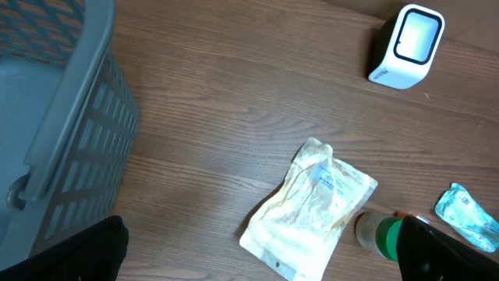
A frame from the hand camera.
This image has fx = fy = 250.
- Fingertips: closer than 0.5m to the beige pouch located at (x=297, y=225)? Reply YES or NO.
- YES.
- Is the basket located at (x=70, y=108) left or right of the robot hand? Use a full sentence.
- Relative to my fingers, the basket located at (x=70, y=108) is on my left.
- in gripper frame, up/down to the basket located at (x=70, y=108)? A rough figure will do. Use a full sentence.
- Aligning the fingers with the basket located at (x=70, y=108), as seen in the wrist camera, takes a vertical move of 0.02m up.
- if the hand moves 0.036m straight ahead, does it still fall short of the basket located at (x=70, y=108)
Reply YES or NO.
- YES.
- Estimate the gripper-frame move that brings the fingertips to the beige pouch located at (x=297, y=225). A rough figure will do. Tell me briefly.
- You'd move 0.08m right, 0.23m down and 0.24m forward.
